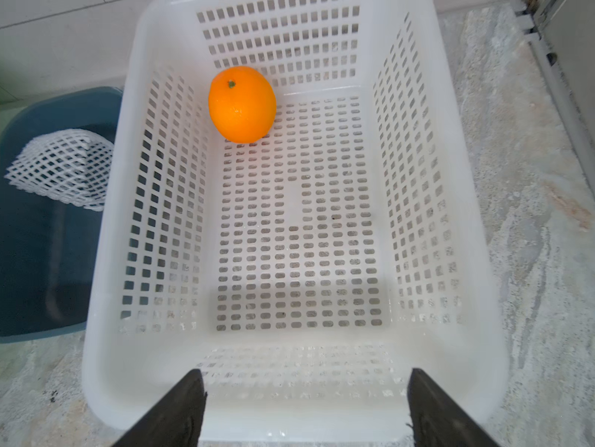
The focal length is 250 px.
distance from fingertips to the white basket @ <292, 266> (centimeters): 17.9
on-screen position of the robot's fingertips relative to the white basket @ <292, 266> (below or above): below
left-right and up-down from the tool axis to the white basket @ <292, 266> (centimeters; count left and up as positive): [1.3, -6.2]
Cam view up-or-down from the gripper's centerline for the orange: up
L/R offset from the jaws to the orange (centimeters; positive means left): 6.5
